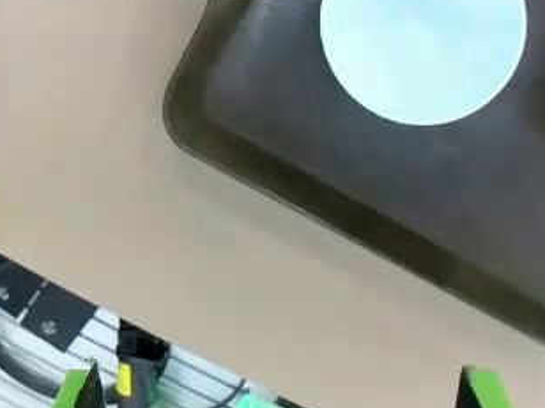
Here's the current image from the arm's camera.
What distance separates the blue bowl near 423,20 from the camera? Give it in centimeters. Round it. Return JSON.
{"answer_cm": 33}
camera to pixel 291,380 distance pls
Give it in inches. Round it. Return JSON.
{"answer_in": 20}
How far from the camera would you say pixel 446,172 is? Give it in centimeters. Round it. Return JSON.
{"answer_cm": 42}
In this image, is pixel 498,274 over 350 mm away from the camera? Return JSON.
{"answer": true}
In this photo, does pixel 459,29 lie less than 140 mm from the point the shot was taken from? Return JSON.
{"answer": false}
